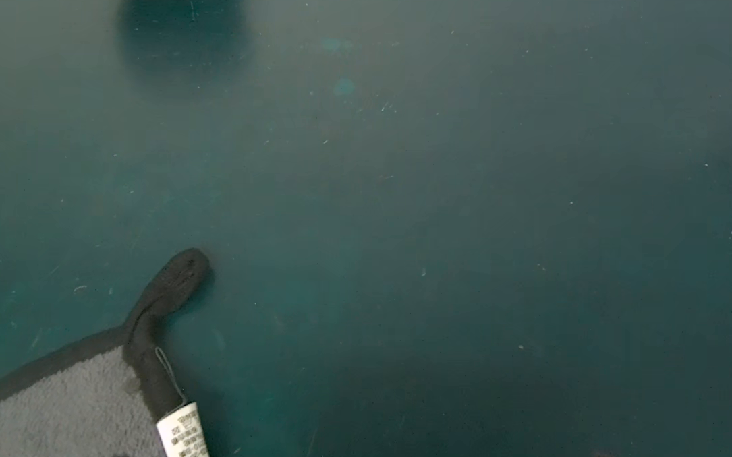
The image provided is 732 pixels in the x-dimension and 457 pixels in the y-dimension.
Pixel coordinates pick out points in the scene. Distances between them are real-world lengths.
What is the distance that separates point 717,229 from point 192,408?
9.52 inches

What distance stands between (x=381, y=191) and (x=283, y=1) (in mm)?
200

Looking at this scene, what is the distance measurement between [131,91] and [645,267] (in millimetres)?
300

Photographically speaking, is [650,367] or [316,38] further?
[316,38]

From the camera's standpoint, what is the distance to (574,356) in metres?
0.18

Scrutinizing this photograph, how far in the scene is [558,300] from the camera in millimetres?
199

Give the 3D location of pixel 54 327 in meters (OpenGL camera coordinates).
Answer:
(-0.134, -0.040, -0.187)

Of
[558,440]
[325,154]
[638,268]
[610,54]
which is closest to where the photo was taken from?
[558,440]

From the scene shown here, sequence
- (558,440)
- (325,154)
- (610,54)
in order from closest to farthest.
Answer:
(558,440), (325,154), (610,54)

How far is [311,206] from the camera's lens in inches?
8.95

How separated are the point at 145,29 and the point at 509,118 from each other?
264mm

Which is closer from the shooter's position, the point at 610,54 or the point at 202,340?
the point at 202,340

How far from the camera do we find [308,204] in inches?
8.98

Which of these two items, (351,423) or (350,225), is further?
(350,225)

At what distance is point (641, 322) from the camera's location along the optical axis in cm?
19.4

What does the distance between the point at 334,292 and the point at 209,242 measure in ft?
0.22

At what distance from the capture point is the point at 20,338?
18.3 centimetres

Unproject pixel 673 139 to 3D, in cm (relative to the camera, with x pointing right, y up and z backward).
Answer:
(16.7, 4.6, -25.9)

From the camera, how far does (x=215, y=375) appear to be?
17.7cm

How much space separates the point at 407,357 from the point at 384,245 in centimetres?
5.2

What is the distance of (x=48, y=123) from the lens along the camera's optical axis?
10.42 inches

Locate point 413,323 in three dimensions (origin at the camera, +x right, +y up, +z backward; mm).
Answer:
(19, -37, -191)

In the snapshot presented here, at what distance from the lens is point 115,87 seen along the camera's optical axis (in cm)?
28.5
